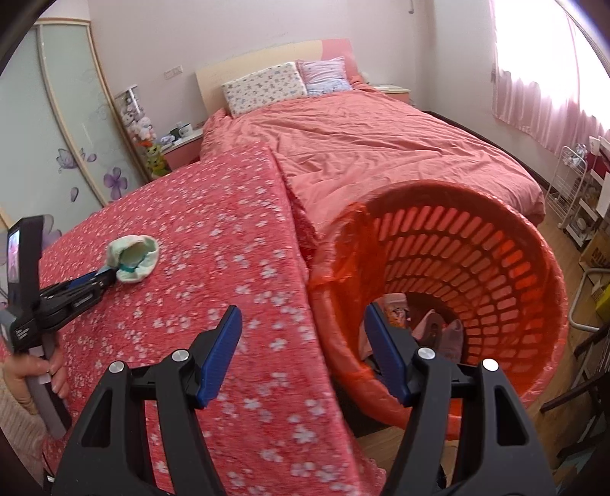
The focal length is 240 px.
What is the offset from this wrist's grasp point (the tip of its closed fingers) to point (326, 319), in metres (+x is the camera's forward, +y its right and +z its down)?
(0.041, 0.015, 0.017)

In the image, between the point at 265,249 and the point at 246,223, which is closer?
the point at 265,249

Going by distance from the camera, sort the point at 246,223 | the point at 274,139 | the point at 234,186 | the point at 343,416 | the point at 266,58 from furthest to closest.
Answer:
the point at 266,58 > the point at 274,139 > the point at 234,186 > the point at 246,223 > the point at 343,416

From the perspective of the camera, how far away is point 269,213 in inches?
10.06

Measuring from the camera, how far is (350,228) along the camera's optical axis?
239mm

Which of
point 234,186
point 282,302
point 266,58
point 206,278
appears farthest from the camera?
point 266,58

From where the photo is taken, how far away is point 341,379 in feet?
0.464

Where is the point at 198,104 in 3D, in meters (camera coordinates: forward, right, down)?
(1.739, -0.993, -1.348)

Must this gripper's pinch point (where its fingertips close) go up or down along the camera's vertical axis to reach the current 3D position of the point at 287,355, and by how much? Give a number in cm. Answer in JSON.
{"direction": "down", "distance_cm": 3.6}

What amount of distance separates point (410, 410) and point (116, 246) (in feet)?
1.025

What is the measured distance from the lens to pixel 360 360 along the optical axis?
0.151m

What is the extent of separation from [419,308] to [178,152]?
2041mm

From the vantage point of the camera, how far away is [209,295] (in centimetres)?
19.3

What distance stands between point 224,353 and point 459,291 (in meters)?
0.378

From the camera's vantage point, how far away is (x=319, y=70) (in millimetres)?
1670

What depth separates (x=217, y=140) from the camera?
1.254 meters

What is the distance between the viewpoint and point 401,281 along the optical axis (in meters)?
0.379

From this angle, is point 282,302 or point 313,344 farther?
point 282,302

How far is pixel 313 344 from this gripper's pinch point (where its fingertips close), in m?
0.036

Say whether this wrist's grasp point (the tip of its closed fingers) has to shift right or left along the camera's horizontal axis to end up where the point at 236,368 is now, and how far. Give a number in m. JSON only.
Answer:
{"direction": "left", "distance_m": 0.049}

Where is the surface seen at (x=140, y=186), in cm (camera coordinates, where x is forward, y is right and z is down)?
(186.6, -163.7, -62.4)

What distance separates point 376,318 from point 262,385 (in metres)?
0.092

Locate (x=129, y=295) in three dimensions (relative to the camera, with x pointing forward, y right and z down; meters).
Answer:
(0.207, -0.197, 0.053)

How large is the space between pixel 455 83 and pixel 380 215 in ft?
9.296

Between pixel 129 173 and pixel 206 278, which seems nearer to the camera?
pixel 206 278

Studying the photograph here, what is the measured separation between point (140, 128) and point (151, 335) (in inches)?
88.27

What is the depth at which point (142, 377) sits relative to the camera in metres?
0.062
